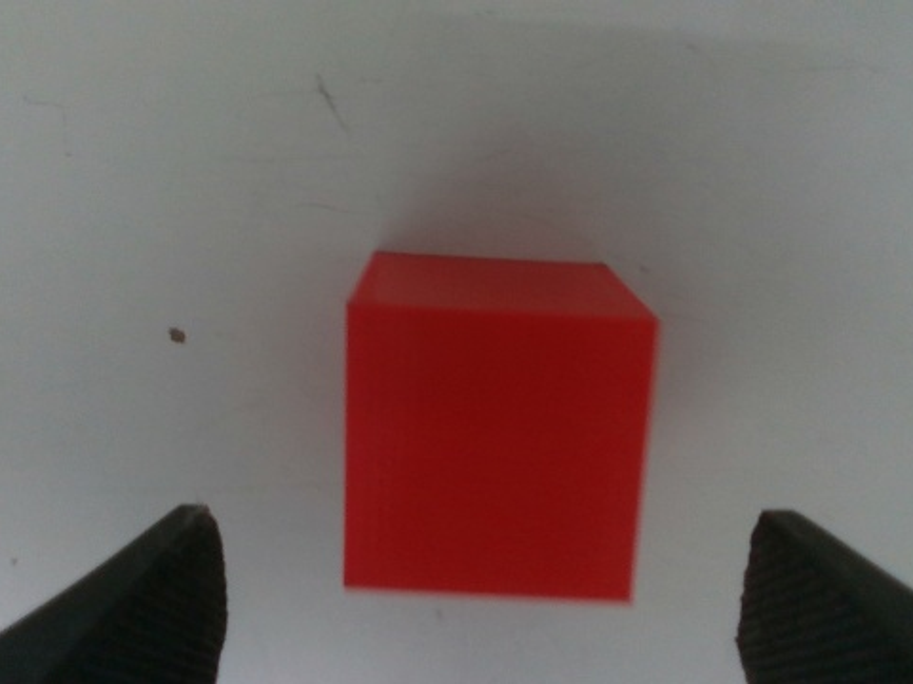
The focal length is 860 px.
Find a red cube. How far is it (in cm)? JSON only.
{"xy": [501, 348], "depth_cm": 13.3}
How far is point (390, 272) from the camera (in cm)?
15.7
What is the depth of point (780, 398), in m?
0.18
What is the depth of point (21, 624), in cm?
8.5
